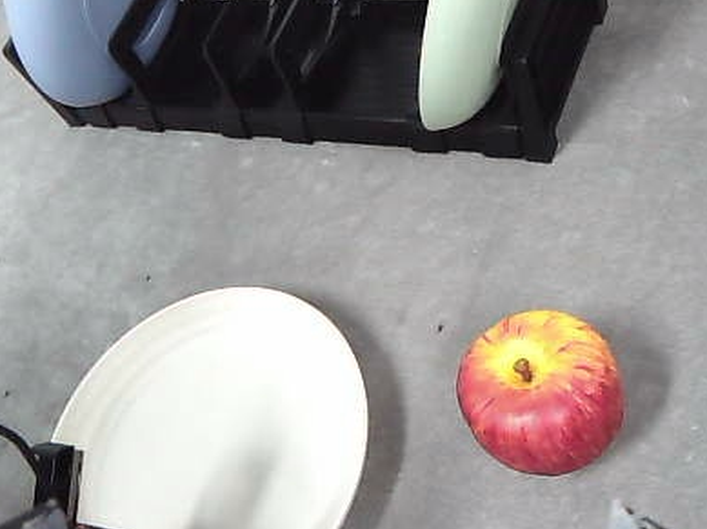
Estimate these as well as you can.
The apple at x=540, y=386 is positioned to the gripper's right.
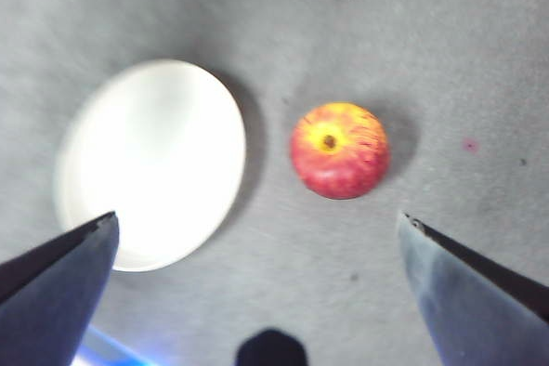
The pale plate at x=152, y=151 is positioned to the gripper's left.
